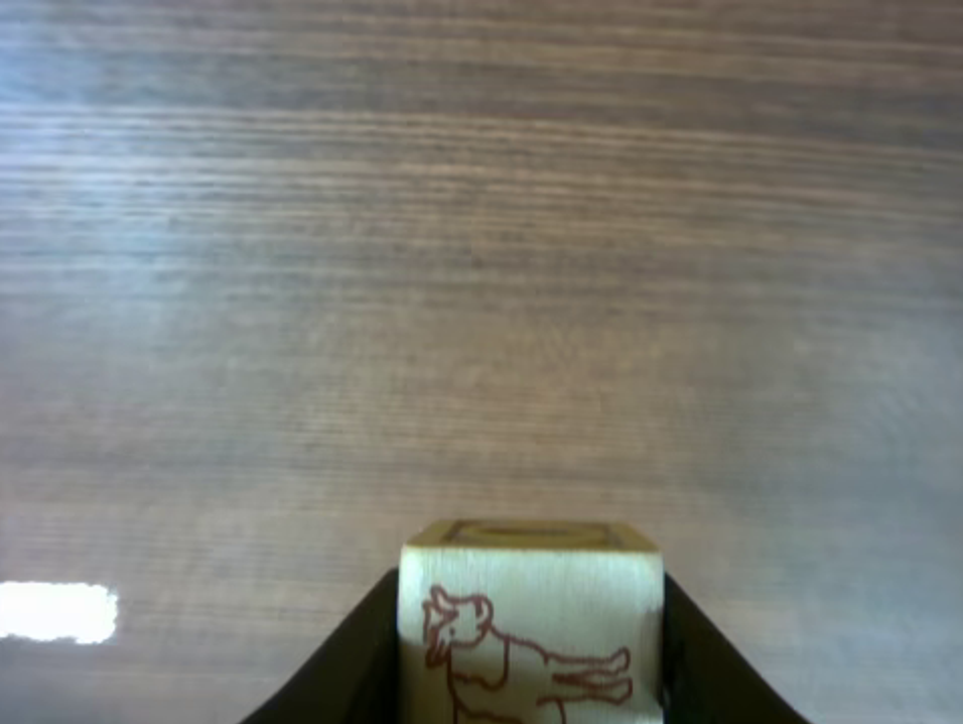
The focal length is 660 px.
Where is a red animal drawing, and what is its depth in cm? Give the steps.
Pixel: (516, 682)
Edge pixels: (428, 653), (629, 661)
Apparent span = √((629 - 428)² + (661 - 653)²) = 201 px
Actual span ≈ 2.4 cm
Distance from the camera = focal length · actual span / apparent span = 660 · 2.4 / 201 = 7.9 cm
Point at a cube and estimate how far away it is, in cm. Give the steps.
Pixel: (528, 595)
Edge pixels: (397, 623), (659, 623)
Apparent span = 659 - 397 = 262 px
Actual span ≈ 3.1 cm
Distance from the camera = focal length · actual span / apparent span = 660 · 3.1 / 262 = 7.8 cm
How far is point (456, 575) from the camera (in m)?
0.078
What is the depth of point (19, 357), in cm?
18.5
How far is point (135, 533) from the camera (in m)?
0.196
